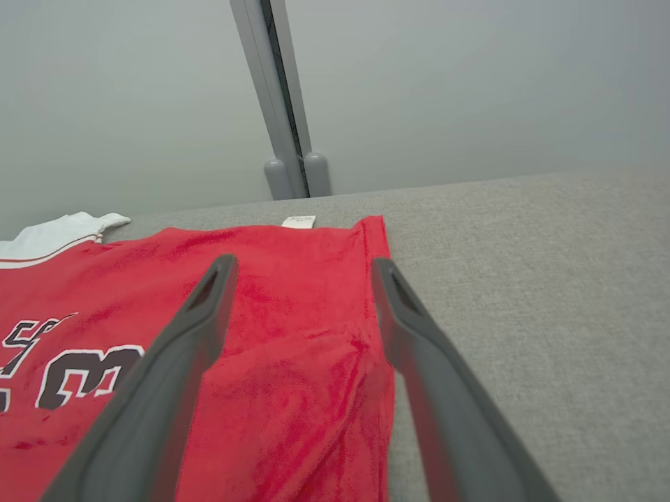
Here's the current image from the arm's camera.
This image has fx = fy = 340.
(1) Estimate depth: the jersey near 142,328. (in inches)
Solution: 8.3
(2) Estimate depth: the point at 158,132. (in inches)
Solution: 21.3
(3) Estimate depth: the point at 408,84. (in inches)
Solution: 19.2
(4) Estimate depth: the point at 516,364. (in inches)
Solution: 7.2
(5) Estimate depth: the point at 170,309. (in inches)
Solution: 8.7
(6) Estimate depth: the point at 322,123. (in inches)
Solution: 21.3
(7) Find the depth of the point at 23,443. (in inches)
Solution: 6.3
